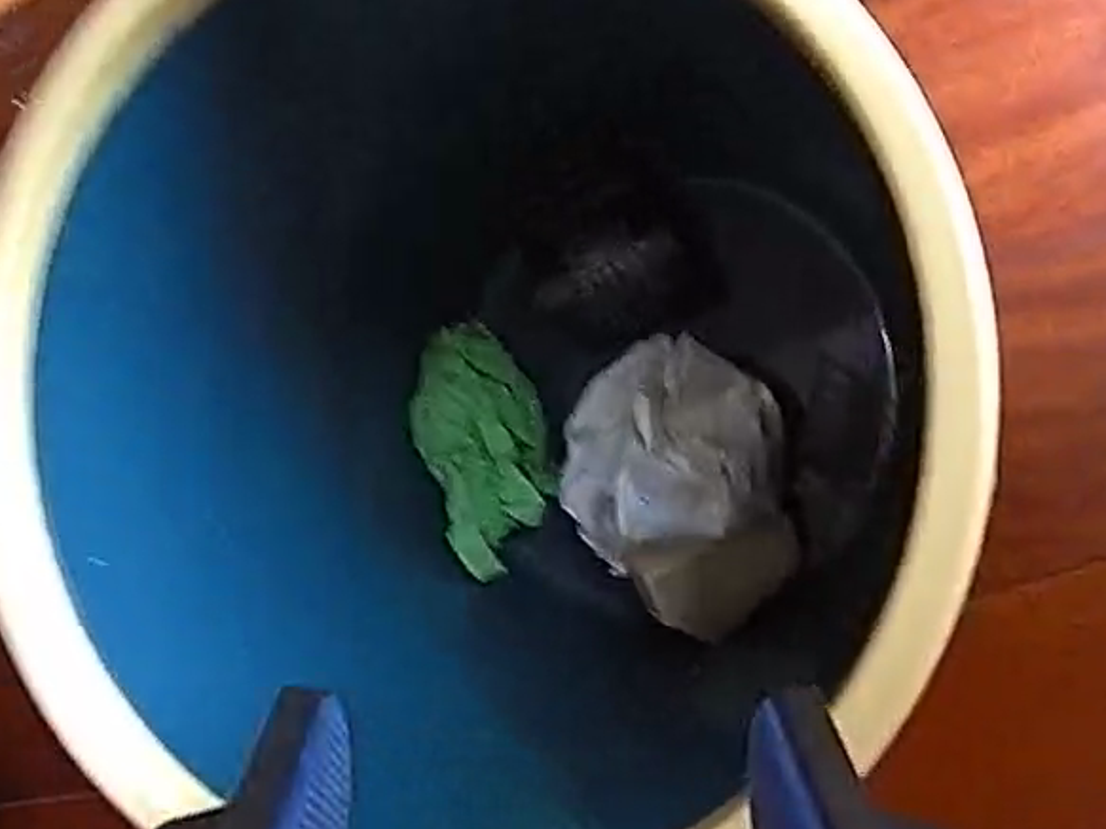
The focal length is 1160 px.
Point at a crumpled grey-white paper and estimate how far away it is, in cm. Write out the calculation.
Position in the image: (664, 446)
Edge pixels: (601, 561), (777, 401)
Size in pixels = √((777 - 601)² + (561 - 401)²) = 238 px
Actual size ≈ 8.4 cm
Depth = focal length × actual size / size in pixels = 1160 × 8.4 / 238 = 40.9 cm
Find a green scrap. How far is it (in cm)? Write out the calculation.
Position in the image: (475, 437)
Edge pixels: (442, 327), (514, 535)
Size in pixels = √((514 - 442)² + (535 - 327)²) = 220 px
Actual size ≈ 8.3 cm
Depth = focal length × actual size / size in pixels = 1160 × 8.3 / 220 = 43.8 cm
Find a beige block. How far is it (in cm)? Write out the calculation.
Position in the image: (712, 579)
Edge pixels: (645, 604), (797, 563)
Size in pixels = √((797 - 645)² + (604 - 563)²) = 157 px
Actual size ≈ 5.6 cm
Depth = focal length × actual size / size in pixels = 1160 × 5.6 / 157 = 41.4 cm
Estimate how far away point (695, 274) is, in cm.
43.0
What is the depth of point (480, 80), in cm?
33.8
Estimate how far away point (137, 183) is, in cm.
28.7
